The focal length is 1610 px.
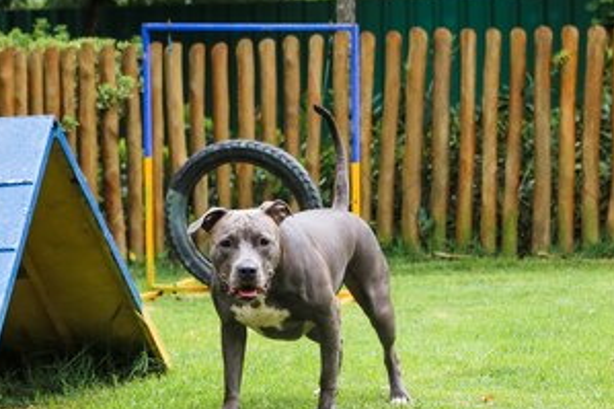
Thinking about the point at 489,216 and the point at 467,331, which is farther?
the point at 489,216

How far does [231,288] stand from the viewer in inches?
263

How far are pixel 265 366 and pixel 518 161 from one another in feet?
18.9

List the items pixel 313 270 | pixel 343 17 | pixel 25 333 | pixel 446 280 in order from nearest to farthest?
pixel 313 270, pixel 25 333, pixel 446 280, pixel 343 17

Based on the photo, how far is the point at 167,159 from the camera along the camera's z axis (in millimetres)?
14173

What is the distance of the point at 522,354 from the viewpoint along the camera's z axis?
8.34m

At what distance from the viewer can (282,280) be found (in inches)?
272

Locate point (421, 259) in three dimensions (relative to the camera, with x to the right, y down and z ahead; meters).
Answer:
(0.98, 0.47, 13.70)

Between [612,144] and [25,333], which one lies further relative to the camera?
[612,144]

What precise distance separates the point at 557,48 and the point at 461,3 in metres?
2.77

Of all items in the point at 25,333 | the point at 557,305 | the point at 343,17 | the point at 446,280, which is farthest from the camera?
the point at 343,17

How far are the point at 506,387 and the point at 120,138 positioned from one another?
744 centimetres

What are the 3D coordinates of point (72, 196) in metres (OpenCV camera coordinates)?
(-1.14, -0.04, 7.78)

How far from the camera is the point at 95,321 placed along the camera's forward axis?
8.30 m

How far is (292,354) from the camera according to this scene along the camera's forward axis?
8908mm

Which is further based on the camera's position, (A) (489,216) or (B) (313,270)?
(A) (489,216)

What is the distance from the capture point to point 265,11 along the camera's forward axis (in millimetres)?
23089

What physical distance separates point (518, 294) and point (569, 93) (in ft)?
9.85

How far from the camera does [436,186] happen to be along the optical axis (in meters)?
13.8

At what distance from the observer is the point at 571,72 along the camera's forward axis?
13.6m

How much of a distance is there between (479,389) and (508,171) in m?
6.40

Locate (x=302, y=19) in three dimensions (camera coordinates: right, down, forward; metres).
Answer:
(-0.06, -2.61, 22.80)

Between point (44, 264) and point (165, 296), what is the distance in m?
4.03
